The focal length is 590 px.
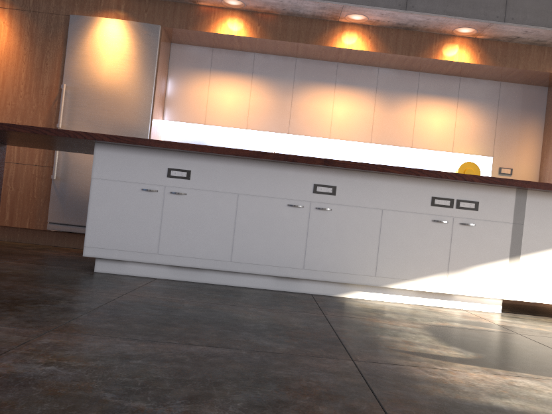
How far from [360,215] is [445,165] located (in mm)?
3327

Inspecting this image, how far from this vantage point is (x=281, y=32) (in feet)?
20.8

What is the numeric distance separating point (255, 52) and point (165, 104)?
3.93 feet

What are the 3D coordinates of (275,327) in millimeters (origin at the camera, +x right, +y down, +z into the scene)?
(-1, 549, 2667)

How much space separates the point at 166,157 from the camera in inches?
164

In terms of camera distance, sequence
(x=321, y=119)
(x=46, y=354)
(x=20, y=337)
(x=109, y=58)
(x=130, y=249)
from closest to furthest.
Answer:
(x=46, y=354), (x=20, y=337), (x=130, y=249), (x=109, y=58), (x=321, y=119)

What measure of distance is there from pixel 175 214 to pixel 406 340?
2.06 meters

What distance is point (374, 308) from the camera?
3.72 metres

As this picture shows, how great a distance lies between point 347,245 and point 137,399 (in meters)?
2.86

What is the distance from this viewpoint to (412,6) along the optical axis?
19.3 feet

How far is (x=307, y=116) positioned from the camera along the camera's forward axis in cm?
687

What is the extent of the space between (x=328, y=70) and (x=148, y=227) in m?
3.57

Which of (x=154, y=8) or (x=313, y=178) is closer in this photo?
(x=313, y=178)

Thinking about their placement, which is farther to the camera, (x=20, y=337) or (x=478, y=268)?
(x=478, y=268)

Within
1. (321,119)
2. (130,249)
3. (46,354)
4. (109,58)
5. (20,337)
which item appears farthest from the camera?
(321,119)

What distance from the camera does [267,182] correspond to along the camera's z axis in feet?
13.7

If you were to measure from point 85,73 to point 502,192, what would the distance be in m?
4.36

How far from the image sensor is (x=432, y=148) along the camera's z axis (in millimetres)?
6878

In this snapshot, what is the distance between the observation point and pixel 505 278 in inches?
164

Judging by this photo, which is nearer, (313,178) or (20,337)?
(20,337)

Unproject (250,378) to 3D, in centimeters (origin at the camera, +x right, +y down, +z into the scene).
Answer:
(-8, 51, 174)

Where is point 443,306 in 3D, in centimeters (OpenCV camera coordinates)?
(122, 72, 422)

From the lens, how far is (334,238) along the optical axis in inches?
164
